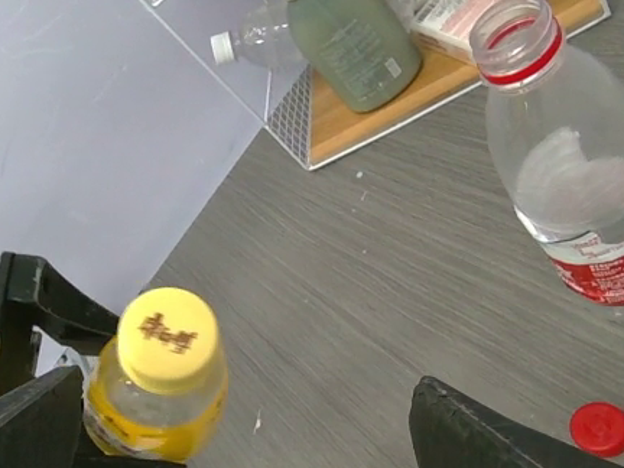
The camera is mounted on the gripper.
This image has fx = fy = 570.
Which side should I shove the small round red plastic cap near (x=600, y=426) from, right or left, so it slides out of the frame across the more distant side edge?
=> Right
With pixel x growing to the right, is the x of the small round red plastic cap near (x=600, y=426) minus the x of the yellow bottle near (x=159, y=382) positive or negative?
=> Positive
